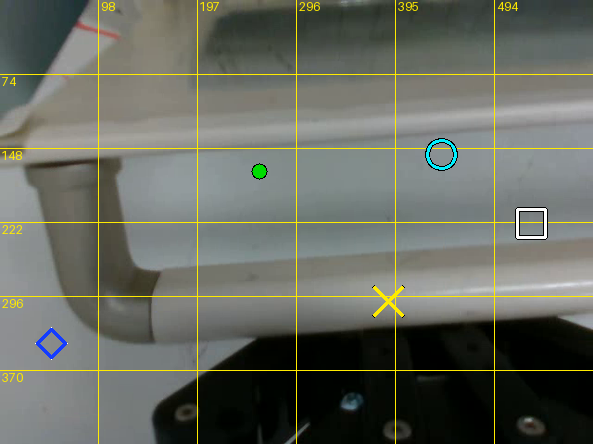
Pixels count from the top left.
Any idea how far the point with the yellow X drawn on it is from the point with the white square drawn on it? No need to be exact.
A straight line from the point with the yellow X drawn on it to the point with the white square drawn on it would be 0.22 metres long.
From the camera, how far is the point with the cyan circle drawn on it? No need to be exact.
Measured from the camera, the point with the cyan circle drawn on it is 0.33 metres away.
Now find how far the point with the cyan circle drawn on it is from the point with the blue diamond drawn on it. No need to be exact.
The distance of the point with the blue diamond drawn on it from the point with the cyan circle drawn on it is about 0.24 metres.
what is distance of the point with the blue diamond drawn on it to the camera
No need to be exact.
The estimated depth of the point with the blue diamond drawn on it from the camera is 0.29 metres.
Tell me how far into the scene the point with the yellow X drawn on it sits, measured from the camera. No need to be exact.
The camera is separated from the point with the yellow X drawn on it by 0.12 metres.
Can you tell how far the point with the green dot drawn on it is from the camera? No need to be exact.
Measured from the camera, the point with the green dot drawn on it is 0.33 metres away.
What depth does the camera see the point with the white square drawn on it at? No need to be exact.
The camera is separated from the point with the white square drawn on it by 0.31 metres.
